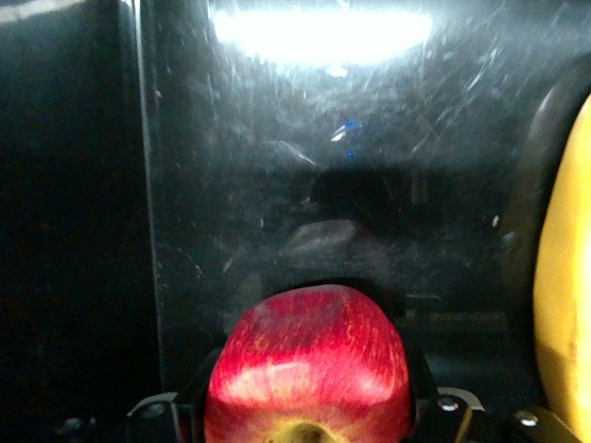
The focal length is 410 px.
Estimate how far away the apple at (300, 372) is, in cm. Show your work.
Real span ~ 6.0 cm
Endpoints: (212, 372), (407, 372)
Span in the image = 407 - 212 = 195 px
Depth = focal length * real span / span in the image = 410 * 6.0 / 195 = 12.6 cm
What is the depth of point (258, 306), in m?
0.150
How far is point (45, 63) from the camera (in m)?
0.120
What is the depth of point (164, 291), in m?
0.177
